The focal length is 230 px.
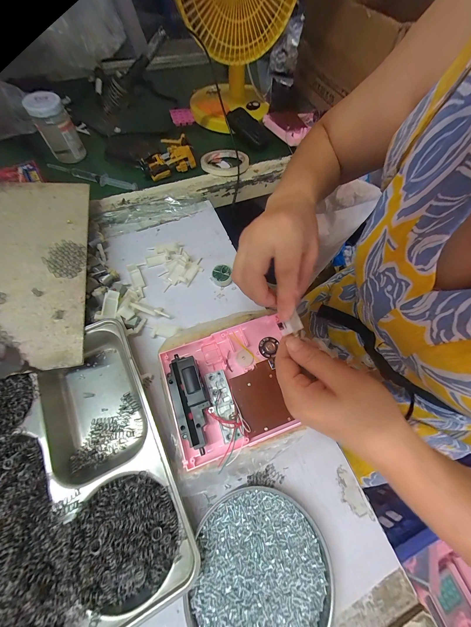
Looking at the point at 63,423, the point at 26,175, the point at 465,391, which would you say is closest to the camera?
the point at 465,391

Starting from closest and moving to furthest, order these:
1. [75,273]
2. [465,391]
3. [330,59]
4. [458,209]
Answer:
[458,209] → [465,391] → [75,273] → [330,59]

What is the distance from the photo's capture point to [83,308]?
29.9 centimetres

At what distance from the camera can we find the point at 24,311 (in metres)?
0.284

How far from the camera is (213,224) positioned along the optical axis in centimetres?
43.0

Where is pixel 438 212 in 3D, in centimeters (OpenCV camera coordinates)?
(16.1, -8.0, 18.4)

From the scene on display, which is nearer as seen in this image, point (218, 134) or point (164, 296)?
point (164, 296)

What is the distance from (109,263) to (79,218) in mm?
75

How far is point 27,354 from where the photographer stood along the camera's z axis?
268 mm

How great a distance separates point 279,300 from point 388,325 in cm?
12.9

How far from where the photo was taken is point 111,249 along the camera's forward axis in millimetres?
403

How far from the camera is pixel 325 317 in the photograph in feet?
1.352

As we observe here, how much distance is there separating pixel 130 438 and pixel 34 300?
20.9cm

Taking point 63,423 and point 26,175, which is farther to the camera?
point 26,175

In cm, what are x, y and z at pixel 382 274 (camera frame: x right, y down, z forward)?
(14.9, -3.9, 23.6)

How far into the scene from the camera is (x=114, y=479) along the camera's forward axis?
0.233 m

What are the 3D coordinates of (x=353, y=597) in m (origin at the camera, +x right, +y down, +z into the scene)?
(0.117, 0.281, 0.230)

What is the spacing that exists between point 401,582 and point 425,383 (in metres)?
0.204

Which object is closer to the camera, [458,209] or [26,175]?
[458,209]

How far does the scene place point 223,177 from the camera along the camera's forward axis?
0.468 metres

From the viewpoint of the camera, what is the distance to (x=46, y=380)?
0.940 ft

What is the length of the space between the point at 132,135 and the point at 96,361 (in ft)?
1.673

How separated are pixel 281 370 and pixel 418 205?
0.187 meters
